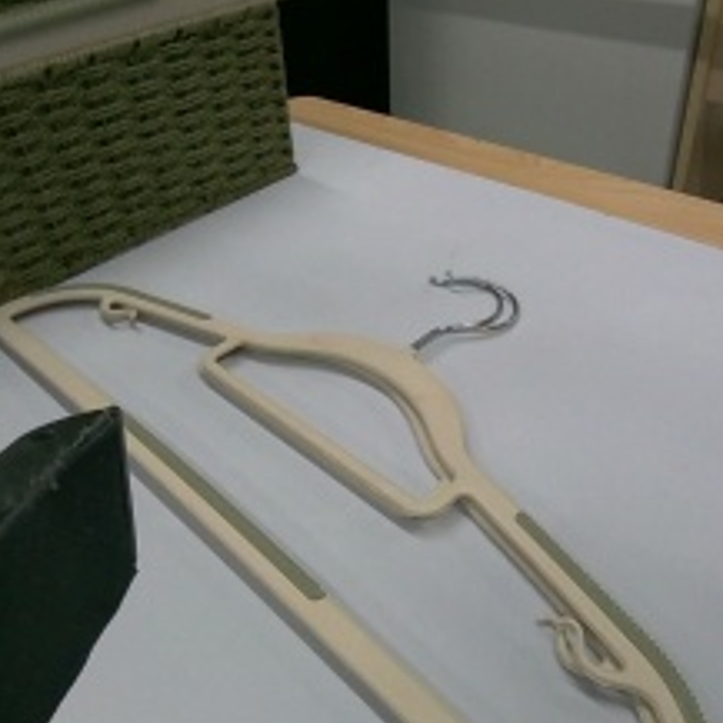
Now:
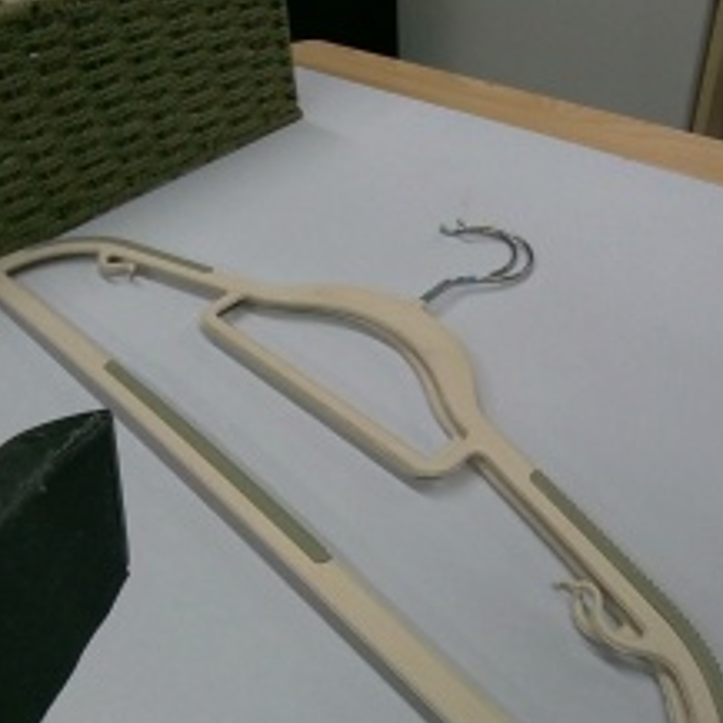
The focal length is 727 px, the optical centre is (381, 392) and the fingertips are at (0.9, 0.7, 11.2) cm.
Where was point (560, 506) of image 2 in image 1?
[544, 546]
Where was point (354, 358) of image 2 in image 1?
[347, 403]
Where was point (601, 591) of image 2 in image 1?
[583, 627]
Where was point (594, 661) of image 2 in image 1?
[576, 694]
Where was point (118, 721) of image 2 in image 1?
out of view
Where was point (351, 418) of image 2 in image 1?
[344, 460]
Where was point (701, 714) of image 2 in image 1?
out of view
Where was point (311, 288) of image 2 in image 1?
[306, 335]
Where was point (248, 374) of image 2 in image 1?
[244, 418]
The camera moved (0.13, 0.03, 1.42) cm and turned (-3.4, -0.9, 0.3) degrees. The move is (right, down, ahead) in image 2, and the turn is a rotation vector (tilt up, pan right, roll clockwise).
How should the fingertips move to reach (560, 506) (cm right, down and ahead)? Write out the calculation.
In image 1: (544, 546)
Lens distortion: small
With the camera's turn undone = (544, 546) rotated by (3.4, 0.9, -0.3) degrees = (555, 501)
Disparity in x = 555 − 560 = -5 px, too small to triangulate
Estimated depth ≈ 25.6 cm
Right of the camera = (x − centre x) × depth / focal length = (560 − 381) × 25.6 / 727 = 6.3 cm
Down from the camera = (y − centre y) × depth / focal length = (506 − 392) × 25.6 / 727 = 4.0 cm
From the fingertips = (right, down, depth) − fingertips = (6.3, 4.0, 25.6) − (0.9, 0.7, 11.2) = (5.4, 3.3, 14.4) cm
Is that point where the fingertips would close? no
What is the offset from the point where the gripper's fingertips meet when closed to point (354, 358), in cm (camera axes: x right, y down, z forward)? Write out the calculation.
In image 1: (347, 403)
Lens distortion: small
With the camera's turn undone = (347, 403) rotated by (3.4, 0.9, -0.3) degrees = (358, 360)
Disparity in x = 358 − 354 = 4 px, too small to triangulate
Estimated depth ≈ 32.5 cm
Right of the camera = (x − centre x) × depth / focal length = (354 − 381) × 32.5 / 727 = -1.2 cm
Down from the camera = (y − centre y) × depth / focal length = (358 − 392) × 32.5 / 727 = -1.5 cm
From the fingertips = (right, down, depth) − fingertips = (-1.2, -1.5, 32.5) − (0.9, 0.7, 11.2) = (-2.1, -2.2, 21.3) cm
Is that point where the fingertips would close? no
